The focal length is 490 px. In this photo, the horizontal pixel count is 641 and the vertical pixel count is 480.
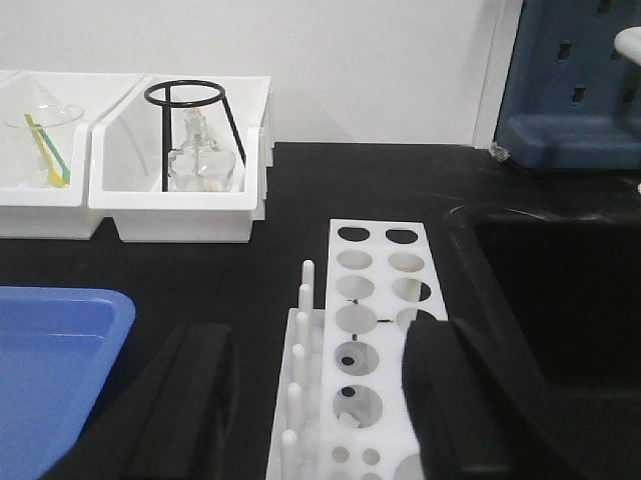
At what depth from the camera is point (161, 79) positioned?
61.5 cm

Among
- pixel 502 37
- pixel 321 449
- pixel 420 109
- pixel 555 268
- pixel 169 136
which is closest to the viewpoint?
pixel 321 449

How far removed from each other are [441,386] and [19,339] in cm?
39.9

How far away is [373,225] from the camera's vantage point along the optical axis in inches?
14.34

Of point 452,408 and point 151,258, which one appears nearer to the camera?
point 452,408

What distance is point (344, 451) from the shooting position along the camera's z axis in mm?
215

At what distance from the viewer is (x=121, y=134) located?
0.51 meters

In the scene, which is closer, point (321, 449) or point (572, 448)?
point (572, 448)

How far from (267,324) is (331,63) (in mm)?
408

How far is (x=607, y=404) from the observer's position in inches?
26.72

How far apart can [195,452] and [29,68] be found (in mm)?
763

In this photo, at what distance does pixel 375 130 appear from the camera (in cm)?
73.0

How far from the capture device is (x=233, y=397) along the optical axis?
0.11m

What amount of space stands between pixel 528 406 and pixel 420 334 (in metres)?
0.03

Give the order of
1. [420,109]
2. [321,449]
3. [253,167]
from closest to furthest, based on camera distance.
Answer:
[321,449] → [253,167] → [420,109]

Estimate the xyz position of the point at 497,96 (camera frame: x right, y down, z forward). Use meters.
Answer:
(0.243, -0.179, 0.689)

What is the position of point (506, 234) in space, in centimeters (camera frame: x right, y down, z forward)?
(21.0, 1.0, 56.5)

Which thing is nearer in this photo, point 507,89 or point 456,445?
point 456,445

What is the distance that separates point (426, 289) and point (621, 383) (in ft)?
1.75

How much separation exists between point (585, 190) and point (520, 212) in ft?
0.37

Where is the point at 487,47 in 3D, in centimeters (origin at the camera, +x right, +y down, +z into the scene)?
(22.2, -23.8, 66.8)

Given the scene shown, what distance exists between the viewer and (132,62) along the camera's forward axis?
2.234 feet

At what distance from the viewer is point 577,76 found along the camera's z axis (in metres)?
0.66
